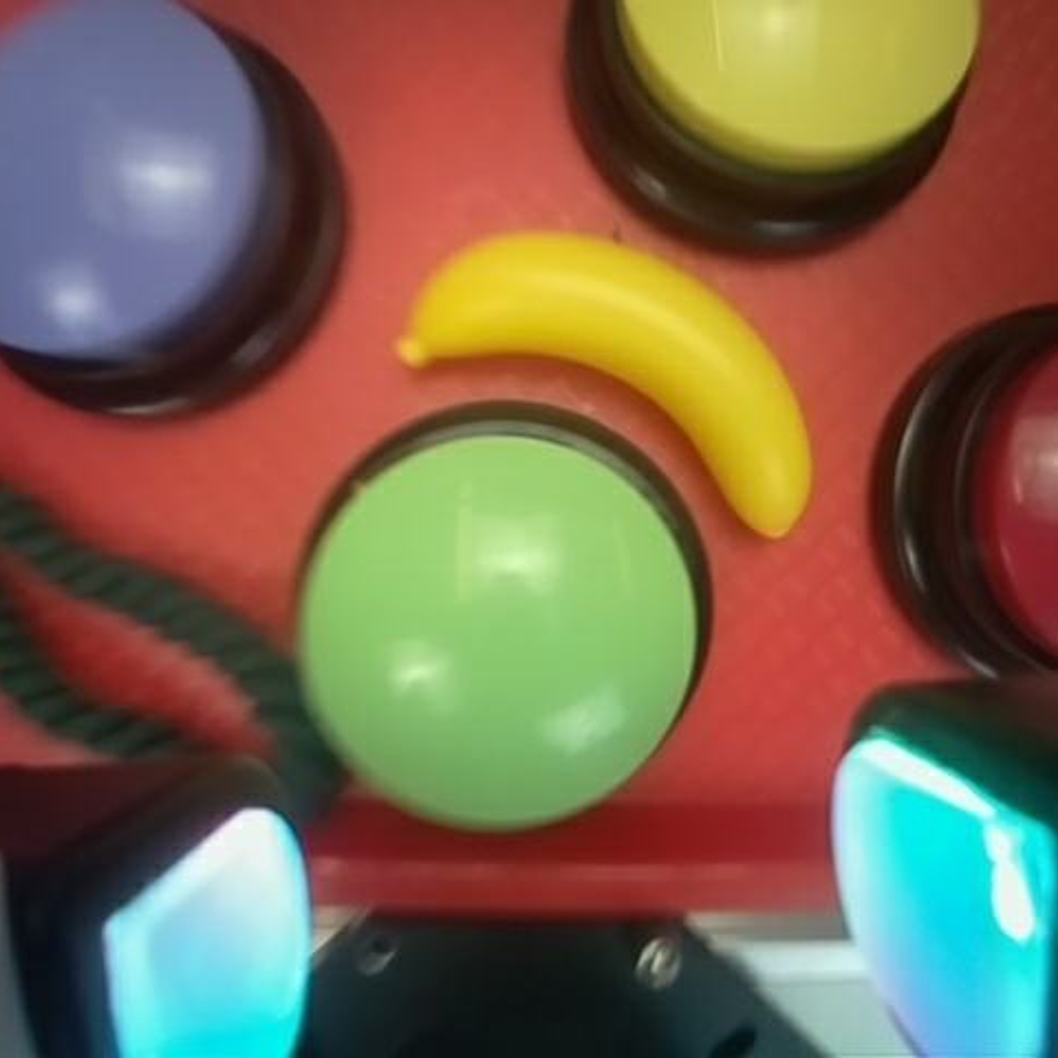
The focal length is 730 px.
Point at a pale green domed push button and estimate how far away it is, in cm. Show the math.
Location: (508, 605)
Edges: (385, 795), (619, 443)
Size in pixels = √((619 − 385)² + (795 − 443)²) = 423 px
True size ≈ 7.8 cm
Distance = focal length × true size / size in pixels = 730 × 7.8 / 423 = 13.5 cm
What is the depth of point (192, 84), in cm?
12.5
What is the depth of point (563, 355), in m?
0.15
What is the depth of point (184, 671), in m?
0.16
